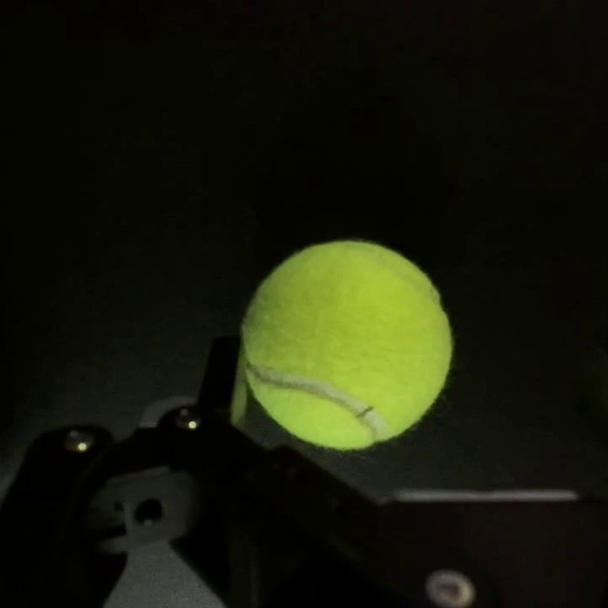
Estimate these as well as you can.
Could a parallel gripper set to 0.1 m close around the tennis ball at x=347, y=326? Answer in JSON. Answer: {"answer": true}
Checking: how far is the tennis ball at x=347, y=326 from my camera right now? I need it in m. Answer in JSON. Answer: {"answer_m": 0.177}
